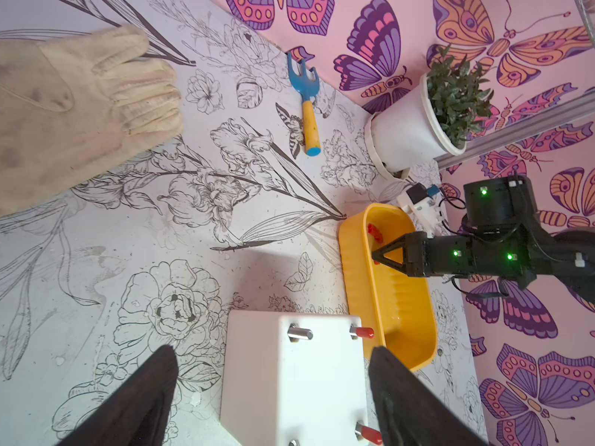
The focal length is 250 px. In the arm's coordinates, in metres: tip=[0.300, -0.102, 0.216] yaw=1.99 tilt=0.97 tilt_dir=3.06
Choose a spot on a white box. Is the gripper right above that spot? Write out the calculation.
White box: pixel (293, 386)
Where the gripper would land: (158, 332)
Gap right in the picture ≈ 0.085 m
Gap up in the picture ≈ -0.037 m
Picture right, in the arm's axes = (cos(yaw), sin(yaw)) = (cos(1.99), sin(1.99)) = (-0.407, 0.913)
Picture up, in the arm's axes = (-sin(yaw), cos(yaw)) = (-0.913, -0.407)
Move = gap right × picture right + gap up × picture up = 0.085 × (-0.407, 0.913) + (-0.037) × (-0.913, -0.407) = (-0.001, 0.093) m
Goal = tip + move = (0.300, -0.102) + (-0.001, 0.093) = (0.299, -0.009) m
Distance to move = √((-0.001)² + 0.093²) = 0.093 m
Lined up (within 0.02 m)? 0.093 ≥ 0.02, so no
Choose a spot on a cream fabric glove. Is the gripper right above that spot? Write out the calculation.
Cream fabric glove: pixel (42, 113)
Where the gripper would land: (158, 332)
Gap right in the picture ≈ -0.129 m
Gap up in the picture ≈ 0.184 m
Picture right, in the arm's axes = (cos(yaw), sin(yaw)) = (cos(1.99), sin(1.99)) = (-0.407, 0.913)
Picture up, in the arm's axes = (-sin(yaw), cos(yaw)) = (-0.913, -0.407)
Move = gap right × picture right + gap up × picture up = -0.129 × (-0.407, 0.913) + 0.184 × (-0.913, -0.407) = (-0.115, -0.193) m
Goal = tip + move = (0.300, -0.102) + (-0.115, -0.193) = (0.185, -0.295) m
Distance to move = √((-0.115)² + (-0.193)²) = 0.225 m
Lined up (within 0.02 m)? 0.225 ≥ 0.02, so no
